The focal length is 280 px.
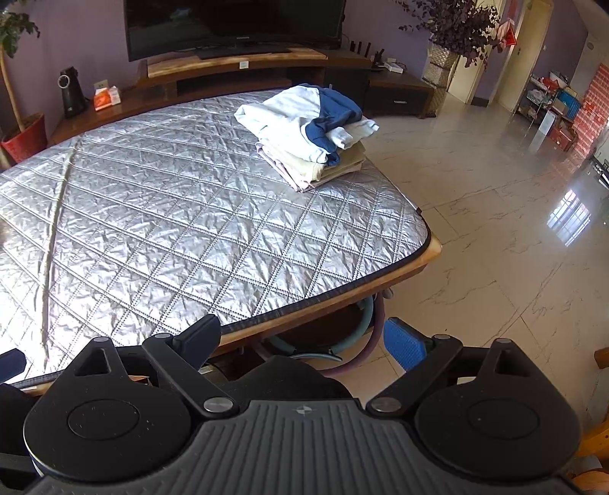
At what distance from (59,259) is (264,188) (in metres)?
0.379

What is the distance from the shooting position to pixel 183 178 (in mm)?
473

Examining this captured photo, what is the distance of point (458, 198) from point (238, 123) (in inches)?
43.67

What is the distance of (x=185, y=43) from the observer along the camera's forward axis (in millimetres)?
939

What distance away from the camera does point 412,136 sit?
5.176ft

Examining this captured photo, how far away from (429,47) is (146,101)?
6.463ft

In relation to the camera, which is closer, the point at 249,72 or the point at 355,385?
the point at 355,385

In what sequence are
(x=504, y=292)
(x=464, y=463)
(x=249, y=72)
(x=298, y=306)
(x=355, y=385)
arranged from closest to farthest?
(x=464, y=463) < (x=298, y=306) < (x=355, y=385) < (x=504, y=292) < (x=249, y=72)

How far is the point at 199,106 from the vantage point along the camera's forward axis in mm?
661

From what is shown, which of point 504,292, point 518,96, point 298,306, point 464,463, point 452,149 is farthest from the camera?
point 518,96

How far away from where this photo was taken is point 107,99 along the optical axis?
0.921 metres

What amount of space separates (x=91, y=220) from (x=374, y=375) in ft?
2.350

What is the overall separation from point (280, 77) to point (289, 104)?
0.955 metres

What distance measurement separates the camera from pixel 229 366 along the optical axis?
0.422m

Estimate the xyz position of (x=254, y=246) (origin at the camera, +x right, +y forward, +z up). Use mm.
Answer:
(-69, 399, 13)

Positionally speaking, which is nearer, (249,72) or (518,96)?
(249,72)

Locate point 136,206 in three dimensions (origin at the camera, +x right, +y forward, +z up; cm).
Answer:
(-28.5, 42.1, 8.4)

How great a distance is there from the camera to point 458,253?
1.009m

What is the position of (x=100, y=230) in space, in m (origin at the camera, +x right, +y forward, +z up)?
(-0.334, 0.380, 0.040)

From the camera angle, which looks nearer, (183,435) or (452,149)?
(183,435)

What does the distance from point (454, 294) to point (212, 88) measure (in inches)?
50.23

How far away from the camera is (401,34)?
1514mm

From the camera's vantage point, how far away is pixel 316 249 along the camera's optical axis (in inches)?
16.01
